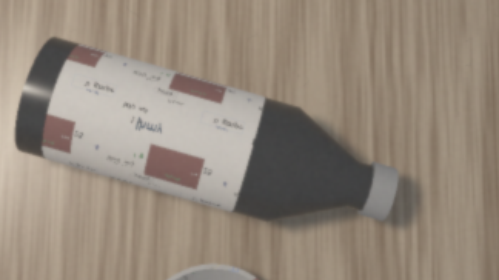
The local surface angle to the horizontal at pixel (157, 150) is 24 deg.
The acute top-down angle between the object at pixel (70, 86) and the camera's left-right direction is 16 deg.
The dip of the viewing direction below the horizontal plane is 84 deg.
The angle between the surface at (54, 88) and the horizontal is 4 deg.
